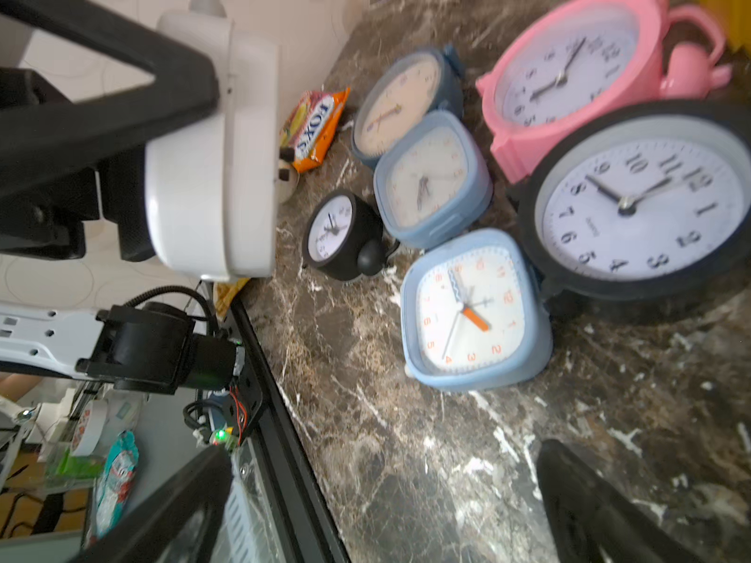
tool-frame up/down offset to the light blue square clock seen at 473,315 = Down 2.1 cm.
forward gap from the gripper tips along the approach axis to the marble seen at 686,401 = 4.7 cm.
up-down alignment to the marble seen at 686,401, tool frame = Down 2.6 cm.
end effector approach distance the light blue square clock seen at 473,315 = 10.8 cm.
